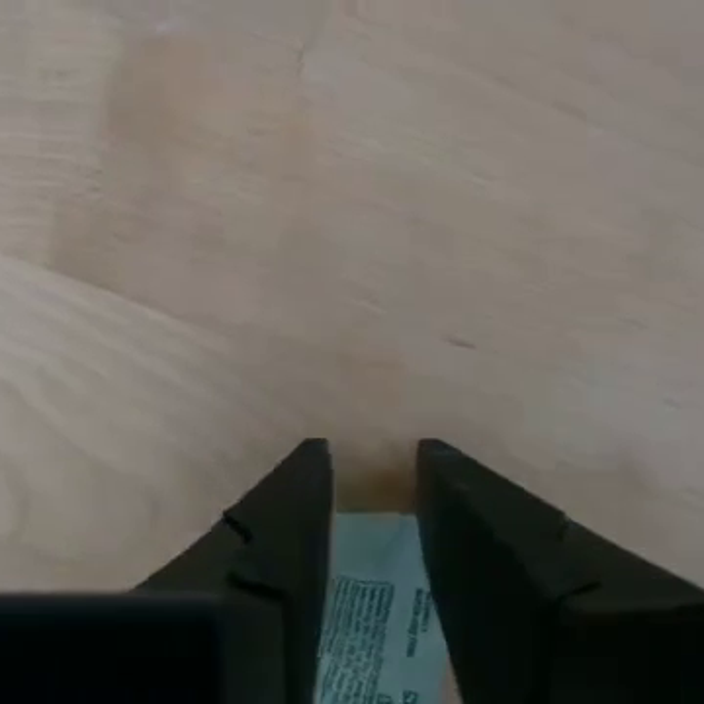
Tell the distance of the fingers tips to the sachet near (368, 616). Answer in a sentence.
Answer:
The gap between the jaw tips and the sachet near (368, 616) is about 2.5 cm.
